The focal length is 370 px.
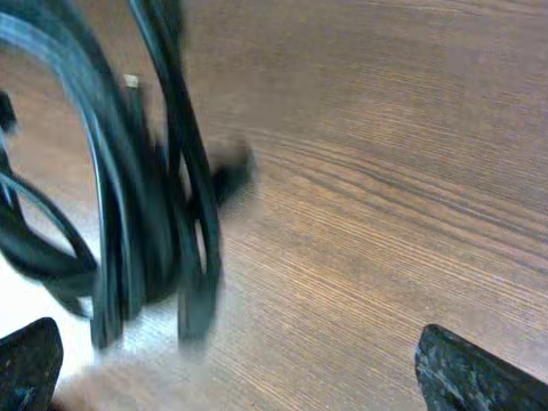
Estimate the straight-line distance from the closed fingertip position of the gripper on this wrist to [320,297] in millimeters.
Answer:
215

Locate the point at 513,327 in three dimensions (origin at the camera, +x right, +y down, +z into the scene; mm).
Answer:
(157, 80, 257)

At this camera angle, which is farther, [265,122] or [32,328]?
[265,122]

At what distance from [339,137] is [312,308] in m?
0.14

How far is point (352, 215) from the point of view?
302 millimetres

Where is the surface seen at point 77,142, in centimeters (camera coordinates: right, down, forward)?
(-23.3, -7.5, 41.9)

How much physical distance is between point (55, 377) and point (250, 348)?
0.24 metres

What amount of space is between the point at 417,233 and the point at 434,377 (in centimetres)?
20.7

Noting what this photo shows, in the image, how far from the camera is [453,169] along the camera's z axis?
283 mm

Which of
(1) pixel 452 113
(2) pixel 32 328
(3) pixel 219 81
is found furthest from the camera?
(3) pixel 219 81

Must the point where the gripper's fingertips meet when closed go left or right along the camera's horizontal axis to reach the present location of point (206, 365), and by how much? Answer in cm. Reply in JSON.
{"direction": "left", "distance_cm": 5.2}

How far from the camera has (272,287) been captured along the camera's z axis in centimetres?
31.5

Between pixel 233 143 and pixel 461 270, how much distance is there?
0.21 metres

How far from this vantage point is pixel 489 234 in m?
0.27

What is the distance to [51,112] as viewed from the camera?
443 millimetres

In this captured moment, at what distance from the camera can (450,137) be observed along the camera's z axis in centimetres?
28.7

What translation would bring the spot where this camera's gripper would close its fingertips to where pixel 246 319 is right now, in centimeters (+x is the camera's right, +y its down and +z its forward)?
(-1.6, 6.3, 22.4)

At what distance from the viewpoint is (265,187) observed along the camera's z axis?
331 mm

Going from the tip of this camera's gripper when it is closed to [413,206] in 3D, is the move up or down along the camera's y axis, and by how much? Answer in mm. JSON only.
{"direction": "up", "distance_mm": 34}

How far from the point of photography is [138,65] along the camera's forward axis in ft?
1.33

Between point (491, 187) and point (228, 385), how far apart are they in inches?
10.13

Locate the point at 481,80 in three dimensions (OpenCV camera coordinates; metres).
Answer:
(0.153, -0.093, 0.286)

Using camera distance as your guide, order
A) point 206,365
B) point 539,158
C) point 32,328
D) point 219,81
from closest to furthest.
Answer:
point 32,328 → point 539,158 → point 206,365 → point 219,81

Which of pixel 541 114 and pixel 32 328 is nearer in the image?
pixel 32 328

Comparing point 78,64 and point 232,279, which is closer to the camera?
point 78,64

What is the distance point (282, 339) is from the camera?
0.31 metres

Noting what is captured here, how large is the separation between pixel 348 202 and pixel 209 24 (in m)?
0.24
